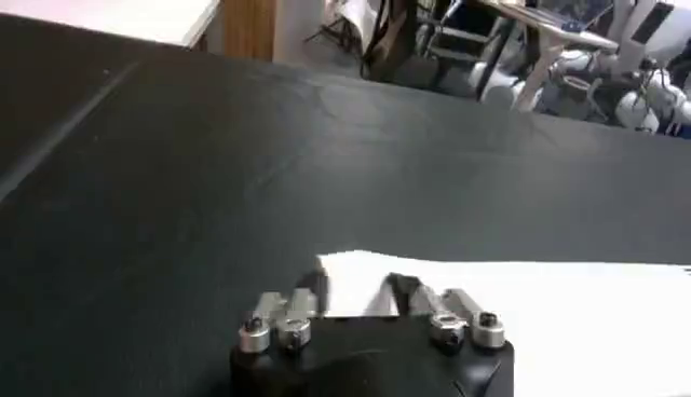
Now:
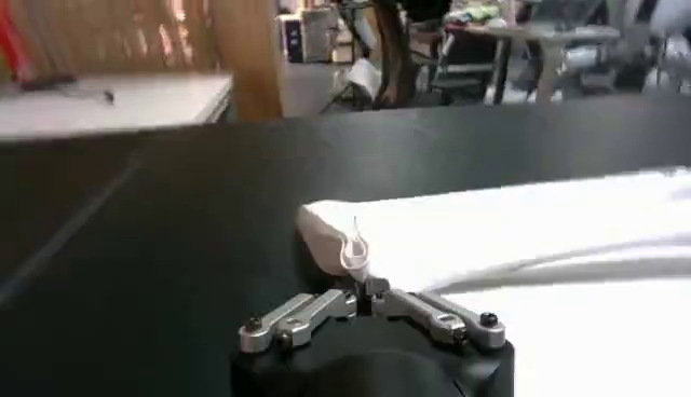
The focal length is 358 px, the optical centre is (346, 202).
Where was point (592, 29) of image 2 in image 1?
[594, 36]
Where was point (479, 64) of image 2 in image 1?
[475, 34]
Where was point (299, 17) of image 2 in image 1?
out of view
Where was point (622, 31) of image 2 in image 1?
[619, 45]
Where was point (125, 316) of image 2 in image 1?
[100, 310]
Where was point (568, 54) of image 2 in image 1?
[564, 54]
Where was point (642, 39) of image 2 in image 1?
[635, 59]
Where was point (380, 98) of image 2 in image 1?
[372, 48]
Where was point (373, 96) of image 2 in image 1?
[363, 41]
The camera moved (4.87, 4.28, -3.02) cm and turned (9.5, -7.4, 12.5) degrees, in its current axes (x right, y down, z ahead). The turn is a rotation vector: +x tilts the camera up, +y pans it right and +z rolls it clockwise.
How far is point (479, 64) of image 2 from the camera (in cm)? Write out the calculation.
Match in image 1: (475, 34)
Lens distortion: small
With the camera's turn undone = (475, 34) rotated by (-9.5, 7.4, -12.5) degrees = (485, 68)
Parallax in x = 485 − 479 = 6 px, too small to triangulate
Depth ≈ 374.9 cm
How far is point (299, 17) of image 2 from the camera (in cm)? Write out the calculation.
Match in image 1: out of view, so can't triangulate
Depth ≈ 598.1 cm
